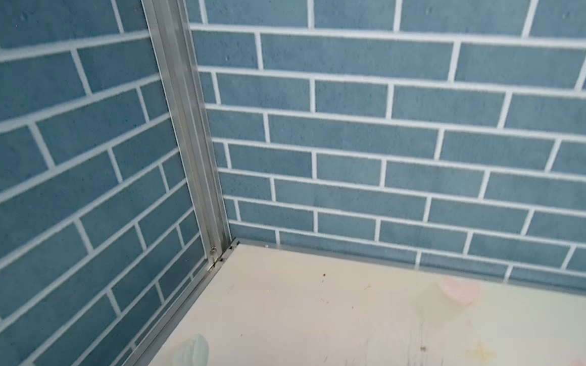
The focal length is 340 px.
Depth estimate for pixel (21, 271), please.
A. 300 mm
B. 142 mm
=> A.
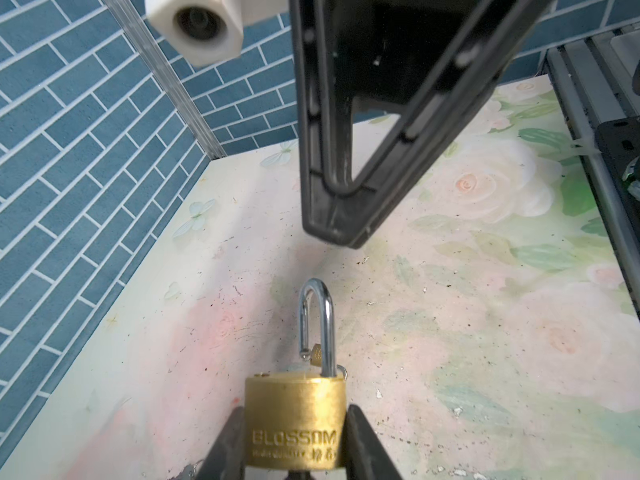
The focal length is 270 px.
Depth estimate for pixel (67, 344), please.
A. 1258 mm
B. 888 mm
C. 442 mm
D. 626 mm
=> C.
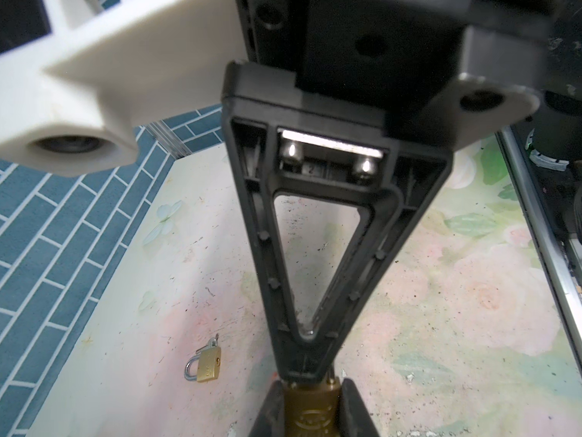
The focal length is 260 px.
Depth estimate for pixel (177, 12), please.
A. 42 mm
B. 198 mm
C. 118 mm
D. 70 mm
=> D.
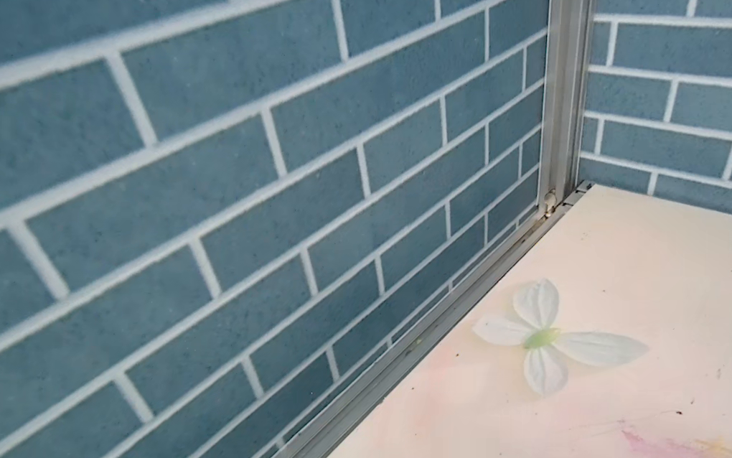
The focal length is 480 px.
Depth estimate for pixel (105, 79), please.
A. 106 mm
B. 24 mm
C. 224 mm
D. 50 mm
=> C.
